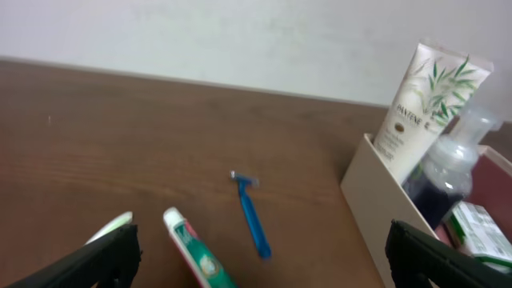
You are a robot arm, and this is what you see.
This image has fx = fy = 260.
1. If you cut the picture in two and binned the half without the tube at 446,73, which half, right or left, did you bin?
Left.
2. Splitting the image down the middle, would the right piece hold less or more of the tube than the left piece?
More.
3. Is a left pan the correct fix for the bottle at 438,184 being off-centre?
No.
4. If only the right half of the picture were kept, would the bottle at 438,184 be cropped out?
No.
